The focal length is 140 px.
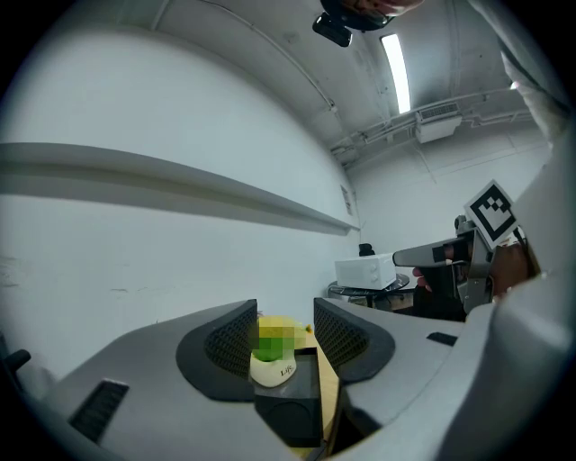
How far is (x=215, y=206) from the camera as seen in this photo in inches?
27.91

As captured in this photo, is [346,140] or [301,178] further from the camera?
[346,140]

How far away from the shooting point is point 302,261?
3.984 feet

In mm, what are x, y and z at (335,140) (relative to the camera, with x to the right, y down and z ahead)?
(963, -1838, 2358)

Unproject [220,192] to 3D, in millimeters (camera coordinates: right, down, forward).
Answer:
(-400, -233, 736)

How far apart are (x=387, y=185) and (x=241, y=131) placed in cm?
321.6

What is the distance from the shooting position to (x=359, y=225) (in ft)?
9.645

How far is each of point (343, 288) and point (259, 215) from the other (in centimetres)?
99.6

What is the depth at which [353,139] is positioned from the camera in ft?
7.509

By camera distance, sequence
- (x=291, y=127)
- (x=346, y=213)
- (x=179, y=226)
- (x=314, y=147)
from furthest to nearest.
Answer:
(x=346, y=213) → (x=314, y=147) → (x=291, y=127) → (x=179, y=226)

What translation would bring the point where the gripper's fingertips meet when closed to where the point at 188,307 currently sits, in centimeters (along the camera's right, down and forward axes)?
(-46.0, 29.5, 37.8)

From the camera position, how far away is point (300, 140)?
4.876 ft

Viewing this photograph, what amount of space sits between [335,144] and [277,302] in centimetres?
295.1

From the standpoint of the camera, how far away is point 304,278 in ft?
3.872

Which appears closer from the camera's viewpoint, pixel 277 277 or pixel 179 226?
pixel 179 226

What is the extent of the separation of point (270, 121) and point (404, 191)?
3.017 meters

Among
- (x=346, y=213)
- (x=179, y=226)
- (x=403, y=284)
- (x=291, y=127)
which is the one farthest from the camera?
(x=346, y=213)

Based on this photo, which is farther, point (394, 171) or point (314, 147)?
point (394, 171)

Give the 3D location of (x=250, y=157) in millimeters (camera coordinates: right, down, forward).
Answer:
(-234, -472, 778)

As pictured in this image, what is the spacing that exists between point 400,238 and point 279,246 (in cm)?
277.6

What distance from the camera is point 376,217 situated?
273.1 cm

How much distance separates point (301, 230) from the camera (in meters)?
1.312

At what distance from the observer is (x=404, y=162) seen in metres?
2.356

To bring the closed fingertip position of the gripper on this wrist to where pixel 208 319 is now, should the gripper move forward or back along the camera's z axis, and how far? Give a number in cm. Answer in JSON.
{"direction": "back", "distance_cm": 4.0}

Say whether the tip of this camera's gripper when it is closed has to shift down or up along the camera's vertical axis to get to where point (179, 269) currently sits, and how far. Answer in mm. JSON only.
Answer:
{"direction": "down", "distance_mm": 120}

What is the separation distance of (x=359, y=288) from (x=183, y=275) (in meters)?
1.242

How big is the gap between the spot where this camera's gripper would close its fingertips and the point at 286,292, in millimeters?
961
